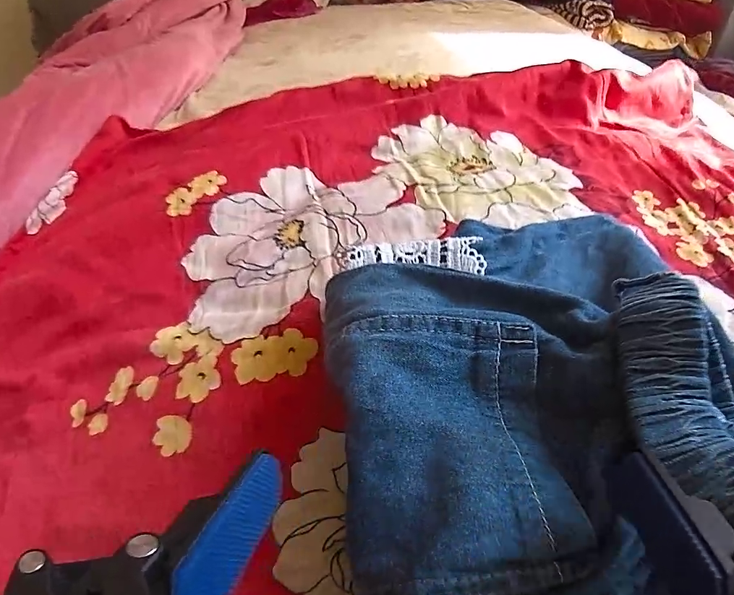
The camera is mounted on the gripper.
From the camera, how far is the point at x=705, y=129?
37.7 centimetres

In this photo, does the red flowered blanket at x=87, y=324 lie less than 11 centimetres from the point the shot was taken from?
No

Identify whichever of the gathered elastic waistband at x=688, y=382 and the point at x=213, y=128 lies farther from the camera.
The point at x=213, y=128

Measure the straight-line distance from the gathered elastic waistband at x=688, y=382 to the point at x=705, y=129.
44.6 centimetres

Estimate the distance from the camera to the point at x=216, y=151.
38.1 centimetres

Which sits in front relative to the camera, the point at x=482, y=49 or the point at x=283, y=489?
The point at x=283, y=489

